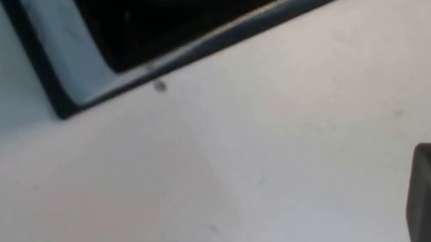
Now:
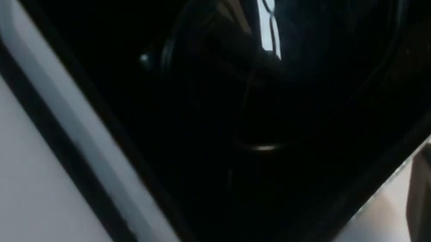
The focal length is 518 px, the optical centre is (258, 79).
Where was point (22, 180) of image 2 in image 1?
out of view
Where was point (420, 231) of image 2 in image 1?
on the gripper
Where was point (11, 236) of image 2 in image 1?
out of view
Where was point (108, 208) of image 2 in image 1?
[19, 7]
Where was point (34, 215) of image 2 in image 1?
out of view
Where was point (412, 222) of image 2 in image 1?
on the gripper
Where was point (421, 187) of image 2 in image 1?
on the gripper
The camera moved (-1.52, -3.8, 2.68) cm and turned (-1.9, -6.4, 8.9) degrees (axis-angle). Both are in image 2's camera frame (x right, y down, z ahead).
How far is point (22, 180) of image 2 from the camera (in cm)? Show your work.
In image 1: out of view, so can't triangulate
Estimated depth ≈ 9.6 cm
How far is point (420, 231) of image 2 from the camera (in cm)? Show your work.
In image 1: it moves with the camera, so can't triangulate
Estimated depth ≈ 10.6 cm
